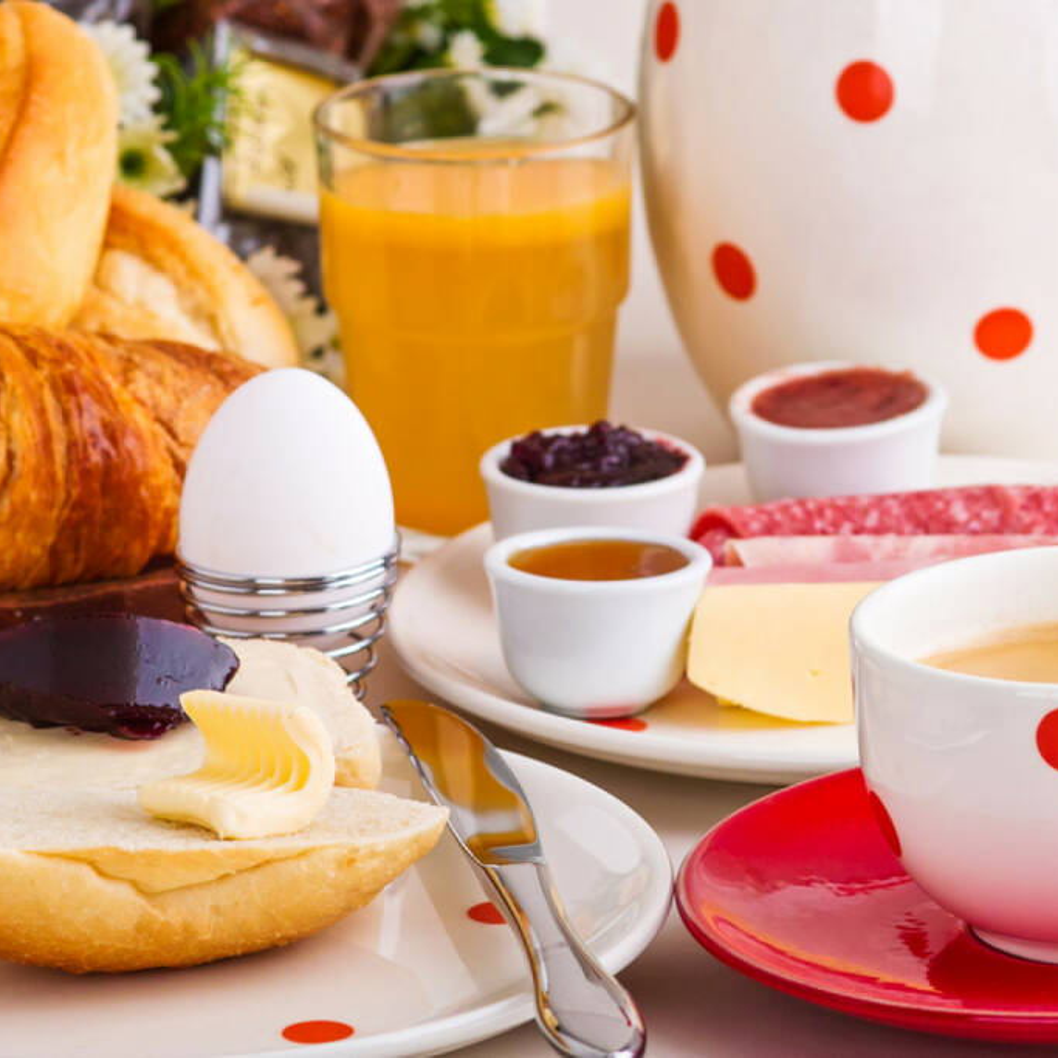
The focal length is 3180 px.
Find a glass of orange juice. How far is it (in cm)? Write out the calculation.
Location: (471, 264)
Opposite edges: (449, 533), (490, 70)
Size in pixels = √((490 - 449)² + (533 - 70)²) = 465 px
Actual size ≈ 11.0 cm
Distance from the camera = focal length · actual size / size in pixels = 3180 · 11.0 / 465 = 75.2 cm
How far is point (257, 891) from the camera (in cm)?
49.0
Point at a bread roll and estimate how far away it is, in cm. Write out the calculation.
Location: (180, 285)
Opposite edges: (106, 243), (298, 352)
Size in pixels = √((298 - 106)² + (352 - 243)²) = 221 px
Actual size ≈ 5.1 cm
Distance from the camera = focal length · actual size / size in pixels = 3180 · 5.1 / 221 = 73.4 cm
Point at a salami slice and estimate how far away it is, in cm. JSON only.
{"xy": [976, 513], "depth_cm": 66.6}
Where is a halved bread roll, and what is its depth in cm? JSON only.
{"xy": [30, 753], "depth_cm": 52.3}
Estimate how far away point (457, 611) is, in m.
0.662
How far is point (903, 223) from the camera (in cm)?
72.2
